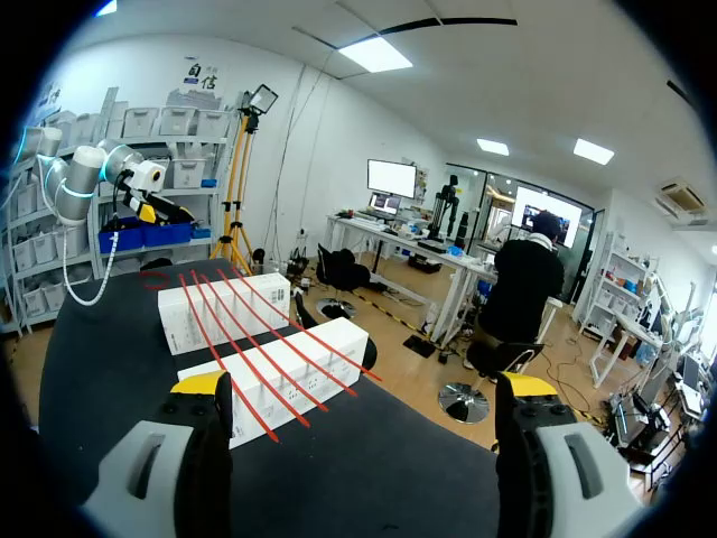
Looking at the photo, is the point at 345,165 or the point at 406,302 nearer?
the point at 406,302

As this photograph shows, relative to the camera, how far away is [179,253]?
1865mm

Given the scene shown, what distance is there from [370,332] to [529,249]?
136.4 cm

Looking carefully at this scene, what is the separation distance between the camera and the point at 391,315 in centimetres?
224.7

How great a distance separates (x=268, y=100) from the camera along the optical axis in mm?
1408

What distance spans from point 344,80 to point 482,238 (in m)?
4.706

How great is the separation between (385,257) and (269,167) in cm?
258.5

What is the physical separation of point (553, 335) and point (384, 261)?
2965mm

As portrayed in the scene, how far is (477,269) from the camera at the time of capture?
1.592 meters

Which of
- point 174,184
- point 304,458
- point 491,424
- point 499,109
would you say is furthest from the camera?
point 499,109

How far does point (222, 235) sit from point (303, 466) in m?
2.070

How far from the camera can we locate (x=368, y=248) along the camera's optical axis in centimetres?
426.5

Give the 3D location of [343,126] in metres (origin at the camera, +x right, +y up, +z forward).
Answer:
(-0.295, 2.076, 2.838)

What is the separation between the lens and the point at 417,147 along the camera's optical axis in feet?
14.188

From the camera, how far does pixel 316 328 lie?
34.8 centimetres

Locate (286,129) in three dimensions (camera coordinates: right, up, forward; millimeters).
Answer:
(-904, 1675, 2255)

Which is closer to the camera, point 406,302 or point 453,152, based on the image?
point 406,302

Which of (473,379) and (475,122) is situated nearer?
(473,379)

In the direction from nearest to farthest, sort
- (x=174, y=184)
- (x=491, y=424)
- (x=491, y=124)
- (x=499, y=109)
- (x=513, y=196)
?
(x=491, y=424) < (x=174, y=184) < (x=499, y=109) < (x=491, y=124) < (x=513, y=196)

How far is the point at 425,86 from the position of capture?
7.297 feet

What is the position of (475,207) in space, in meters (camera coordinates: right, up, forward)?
(2.770, 1.654, 5.268)

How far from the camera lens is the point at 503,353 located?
913 mm

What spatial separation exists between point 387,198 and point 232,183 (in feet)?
5.406
